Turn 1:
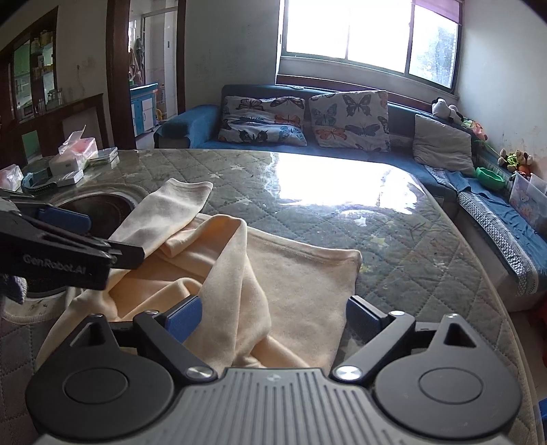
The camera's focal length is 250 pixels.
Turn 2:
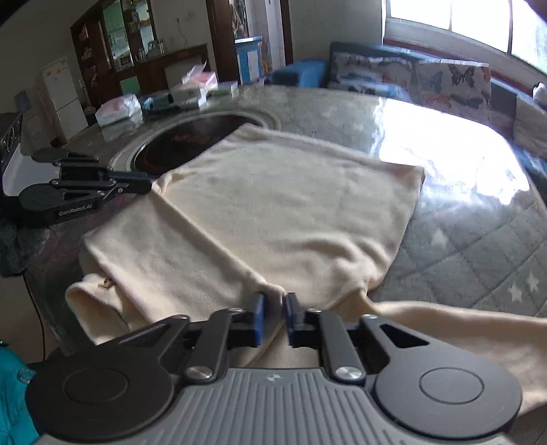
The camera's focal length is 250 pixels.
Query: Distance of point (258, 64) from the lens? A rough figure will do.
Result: 305 cm
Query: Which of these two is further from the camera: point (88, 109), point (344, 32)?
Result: point (88, 109)
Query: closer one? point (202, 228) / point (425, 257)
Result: point (425, 257)
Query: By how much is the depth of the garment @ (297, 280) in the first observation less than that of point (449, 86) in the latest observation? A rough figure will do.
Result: 96 cm
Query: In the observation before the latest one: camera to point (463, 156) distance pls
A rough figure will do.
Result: 155 cm
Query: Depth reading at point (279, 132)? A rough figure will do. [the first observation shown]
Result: 155 cm
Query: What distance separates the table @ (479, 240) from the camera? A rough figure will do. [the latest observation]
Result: 20 cm
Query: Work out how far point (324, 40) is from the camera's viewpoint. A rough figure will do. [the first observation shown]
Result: 201 cm
